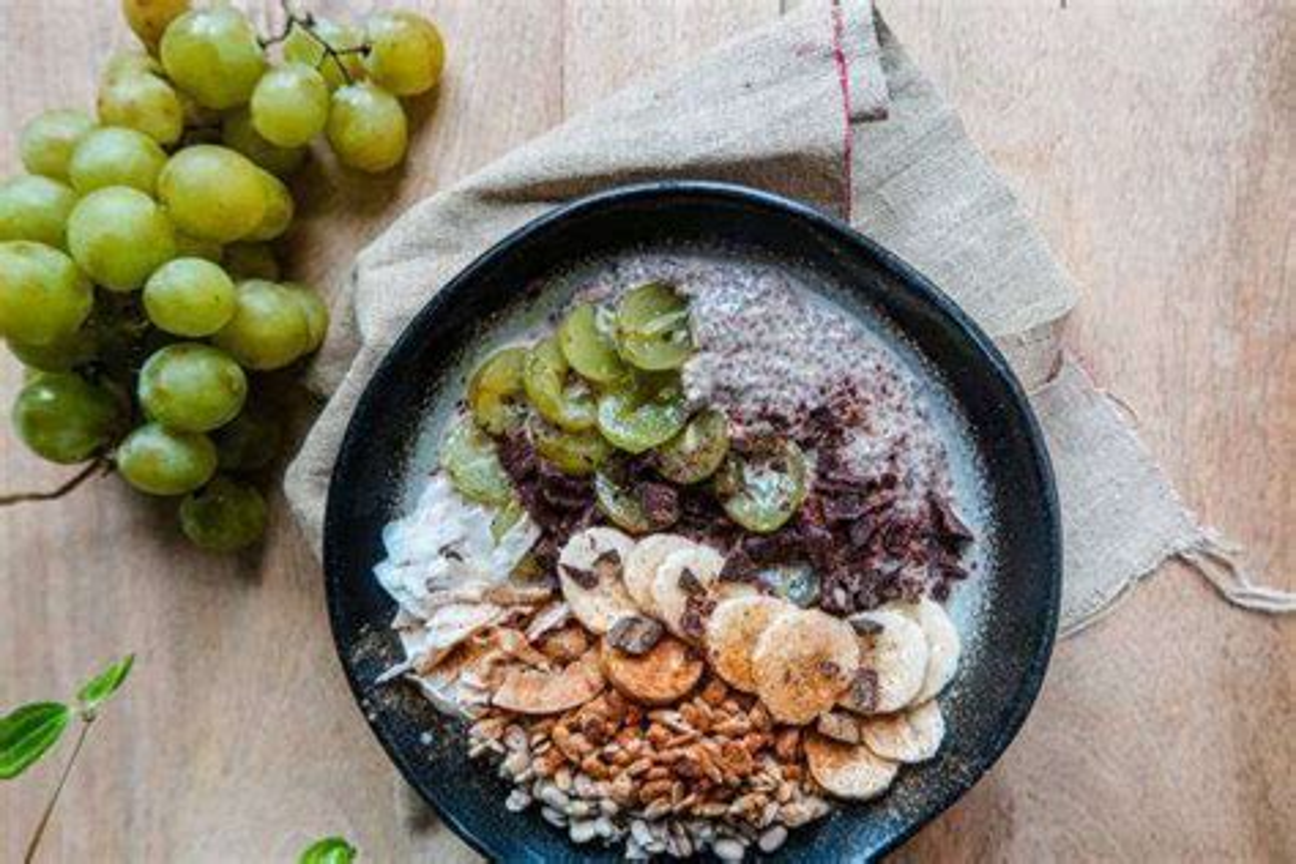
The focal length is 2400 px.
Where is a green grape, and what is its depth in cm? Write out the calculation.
Location: (118, 236)
Endpoints: (72, 214), (168, 261)
Span in pixels = sqrt((168 - 72)^2 + (261 - 214)^2) = 107 px
True span ≈ 2.5 cm
Depth = focal length * true span / span in pixels = 2400 * 2.5 / 107 = 56.1 cm
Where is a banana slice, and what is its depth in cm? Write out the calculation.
Location: (805, 665)
Endpoints: (775, 717), (832, 616)
Span in pixels = sqrt((832 - 775)^2 + (717 - 616)^2) = 116 px
True span ≈ 2.9 cm
Depth = focal length * true span / span in pixels = 2400 * 2.9 / 116 = 60.0 cm
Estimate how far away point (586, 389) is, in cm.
60.1
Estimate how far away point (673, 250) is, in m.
0.614
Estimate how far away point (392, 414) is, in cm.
60.8
